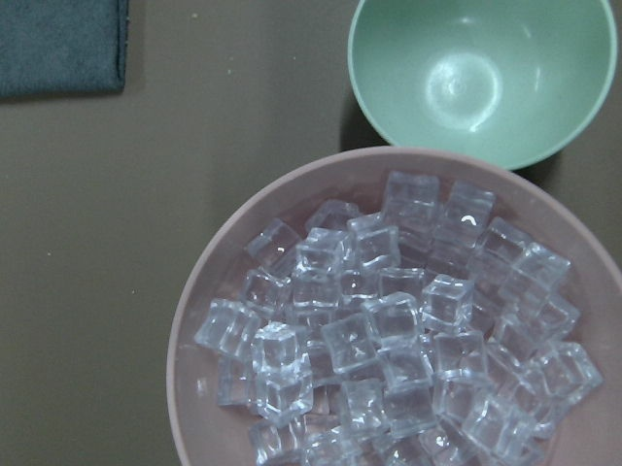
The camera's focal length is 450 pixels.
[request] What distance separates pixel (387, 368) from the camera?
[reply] Approximately 9.0 in.
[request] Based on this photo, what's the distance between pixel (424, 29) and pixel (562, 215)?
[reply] Close to 6.0 in.
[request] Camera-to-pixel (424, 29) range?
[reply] Looks like 11.0 in.
